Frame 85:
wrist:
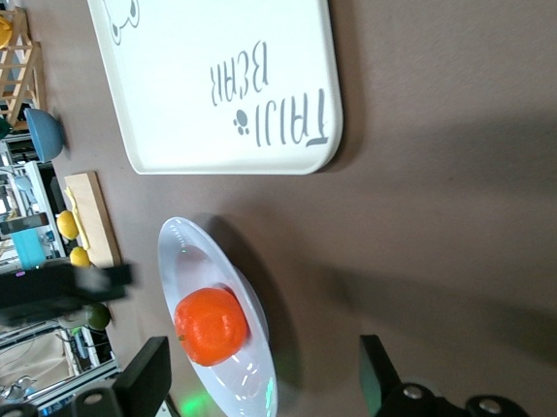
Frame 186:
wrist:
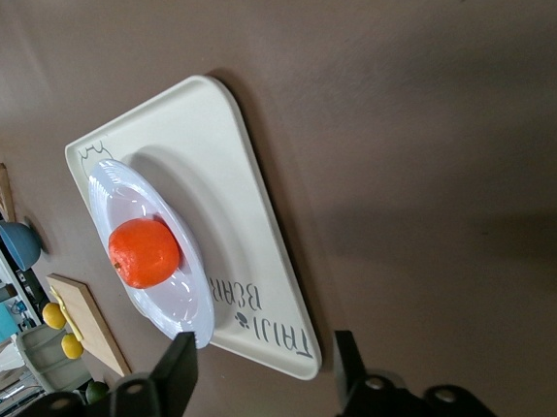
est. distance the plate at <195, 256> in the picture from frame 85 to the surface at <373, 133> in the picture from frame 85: 25.5 centimetres
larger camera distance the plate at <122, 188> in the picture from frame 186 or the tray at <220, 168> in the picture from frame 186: The plate
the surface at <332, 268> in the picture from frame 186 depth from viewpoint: 26.7 centimetres
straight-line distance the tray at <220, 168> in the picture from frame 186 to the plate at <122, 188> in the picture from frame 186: 16.9 centimetres
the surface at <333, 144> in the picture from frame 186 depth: 22.5 centimetres
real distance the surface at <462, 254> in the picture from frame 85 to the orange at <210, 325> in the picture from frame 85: 24.0 centimetres
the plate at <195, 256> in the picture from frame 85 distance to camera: 39.2 centimetres
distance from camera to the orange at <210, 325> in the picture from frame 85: 34.2 centimetres
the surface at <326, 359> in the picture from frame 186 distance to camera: 31.6 centimetres
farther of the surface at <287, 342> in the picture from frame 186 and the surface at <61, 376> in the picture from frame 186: The surface at <61, 376> in the picture from frame 186
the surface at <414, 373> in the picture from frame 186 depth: 25.2 centimetres
